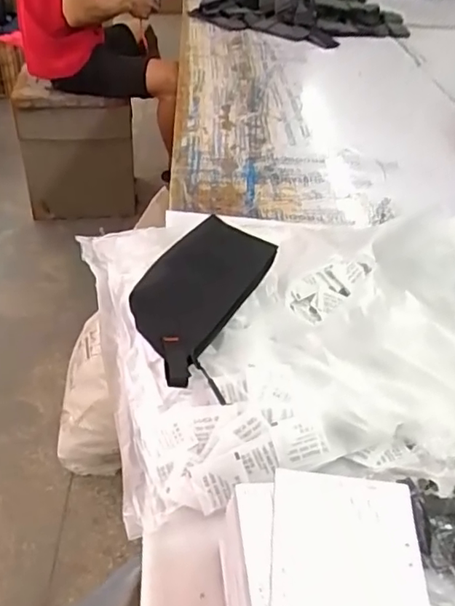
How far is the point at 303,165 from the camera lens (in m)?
0.983

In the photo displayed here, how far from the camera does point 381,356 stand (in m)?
0.521

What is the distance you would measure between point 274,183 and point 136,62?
3.971ft

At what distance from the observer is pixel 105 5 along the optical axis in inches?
74.22

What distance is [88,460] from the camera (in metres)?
1.279

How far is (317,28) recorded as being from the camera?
67.96 inches

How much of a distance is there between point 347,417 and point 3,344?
53.44 inches

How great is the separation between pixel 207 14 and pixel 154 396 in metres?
1.663

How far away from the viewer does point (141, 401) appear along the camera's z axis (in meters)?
0.486

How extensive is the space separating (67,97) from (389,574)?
76.79 inches

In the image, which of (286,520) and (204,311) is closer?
(286,520)

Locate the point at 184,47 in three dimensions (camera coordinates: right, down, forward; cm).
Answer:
(-11.6, -68.5, 151.1)

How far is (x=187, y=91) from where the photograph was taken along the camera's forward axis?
1.230m

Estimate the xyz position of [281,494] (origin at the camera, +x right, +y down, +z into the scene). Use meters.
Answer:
(0.036, 0.129, 0.377)

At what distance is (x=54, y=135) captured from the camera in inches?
79.15

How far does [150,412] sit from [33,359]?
122.5cm

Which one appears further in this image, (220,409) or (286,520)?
(220,409)

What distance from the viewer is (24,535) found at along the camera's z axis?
1176 millimetres

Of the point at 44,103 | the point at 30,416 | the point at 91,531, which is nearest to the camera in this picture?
the point at 91,531

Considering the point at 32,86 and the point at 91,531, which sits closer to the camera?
the point at 91,531

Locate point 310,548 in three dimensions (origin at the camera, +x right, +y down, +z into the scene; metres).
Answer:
(0.052, 0.154, 0.350)

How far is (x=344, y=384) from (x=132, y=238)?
0.316 metres

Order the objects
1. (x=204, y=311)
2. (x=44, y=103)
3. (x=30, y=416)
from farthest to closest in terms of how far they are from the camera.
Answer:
1. (x=44, y=103)
2. (x=30, y=416)
3. (x=204, y=311)
